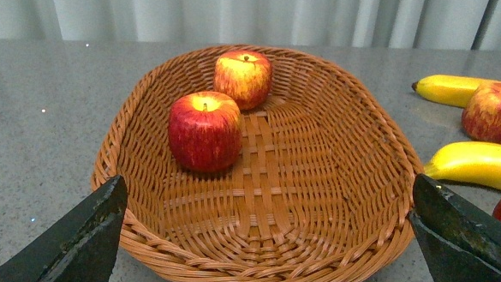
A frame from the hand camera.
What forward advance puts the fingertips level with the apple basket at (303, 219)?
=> approximately 11.1 cm
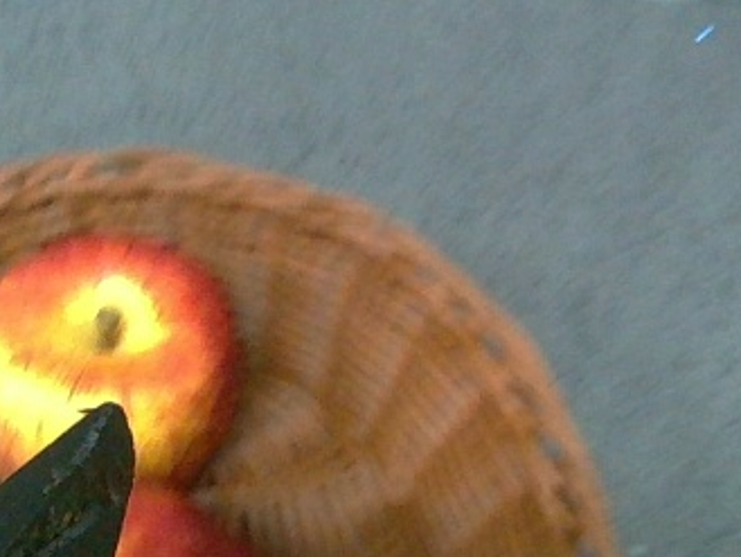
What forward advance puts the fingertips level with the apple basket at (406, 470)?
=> approximately 11.3 cm
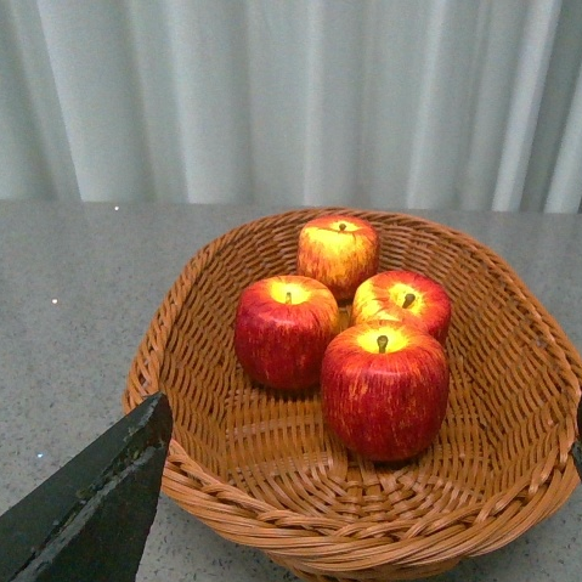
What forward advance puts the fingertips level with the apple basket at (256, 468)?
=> approximately 10.3 cm
